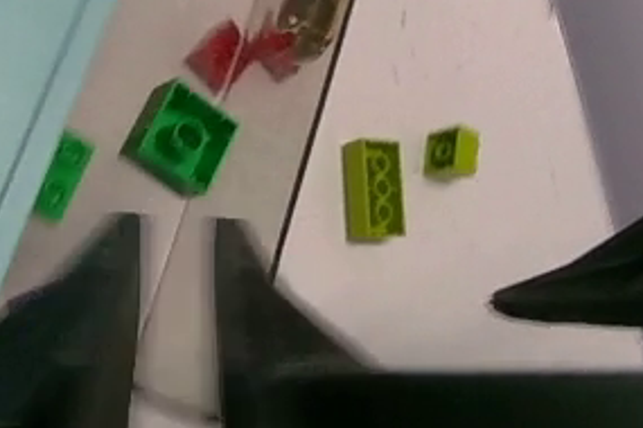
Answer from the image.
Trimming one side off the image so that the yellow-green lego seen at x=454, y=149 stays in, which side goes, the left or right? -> left
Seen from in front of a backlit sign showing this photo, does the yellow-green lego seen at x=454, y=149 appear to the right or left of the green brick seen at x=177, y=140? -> right
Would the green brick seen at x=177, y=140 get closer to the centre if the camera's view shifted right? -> no
